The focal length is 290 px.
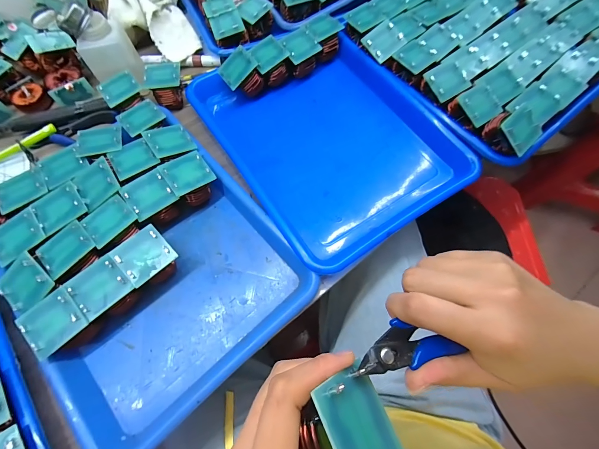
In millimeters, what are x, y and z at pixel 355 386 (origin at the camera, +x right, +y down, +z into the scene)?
(27, 78, 137)

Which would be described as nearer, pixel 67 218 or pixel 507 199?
pixel 67 218

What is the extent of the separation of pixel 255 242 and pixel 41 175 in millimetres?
247

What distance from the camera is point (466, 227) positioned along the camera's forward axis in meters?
0.503

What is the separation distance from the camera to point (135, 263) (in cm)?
27.5

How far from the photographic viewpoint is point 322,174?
1.198 ft

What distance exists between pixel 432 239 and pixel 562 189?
113.2 cm

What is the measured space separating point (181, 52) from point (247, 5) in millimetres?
125

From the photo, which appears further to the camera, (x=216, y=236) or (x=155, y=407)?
(x=216, y=236)

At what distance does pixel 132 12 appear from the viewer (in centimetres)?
41.7

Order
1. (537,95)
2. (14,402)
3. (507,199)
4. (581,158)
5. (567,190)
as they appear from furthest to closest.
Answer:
(567,190) → (581,158) → (507,199) → (537,95) → (14,402)

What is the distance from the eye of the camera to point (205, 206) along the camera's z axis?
1.151 ft

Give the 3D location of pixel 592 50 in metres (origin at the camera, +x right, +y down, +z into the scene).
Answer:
(0.397, -0.236, 0.385)

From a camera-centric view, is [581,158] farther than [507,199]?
Yes

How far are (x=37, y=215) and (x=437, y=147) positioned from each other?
0.466 meters

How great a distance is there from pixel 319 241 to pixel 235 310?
0.116 metres

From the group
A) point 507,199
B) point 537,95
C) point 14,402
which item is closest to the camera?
point 14,402

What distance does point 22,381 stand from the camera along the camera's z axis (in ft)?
0.840

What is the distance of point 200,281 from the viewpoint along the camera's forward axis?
0.313 metres

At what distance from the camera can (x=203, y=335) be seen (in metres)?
0.292

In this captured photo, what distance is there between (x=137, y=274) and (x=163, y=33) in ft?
1.290

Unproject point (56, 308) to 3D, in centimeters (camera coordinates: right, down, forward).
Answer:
(-21.7, 7.5, 25.5)

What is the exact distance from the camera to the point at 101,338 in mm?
290
